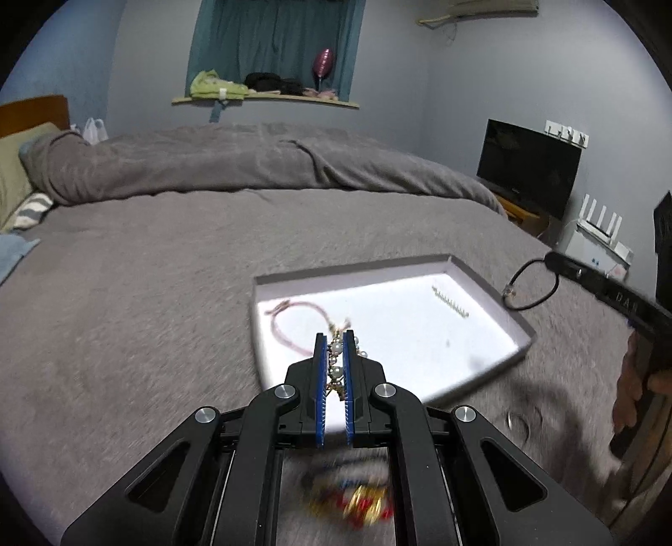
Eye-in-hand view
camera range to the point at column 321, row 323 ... 279 mm
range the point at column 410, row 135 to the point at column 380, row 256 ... 2458 mm
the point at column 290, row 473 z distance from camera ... 143 mm
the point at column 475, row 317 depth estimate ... 303 mm
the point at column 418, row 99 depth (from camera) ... 2079 mm
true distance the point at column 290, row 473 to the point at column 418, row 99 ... 2869 mm
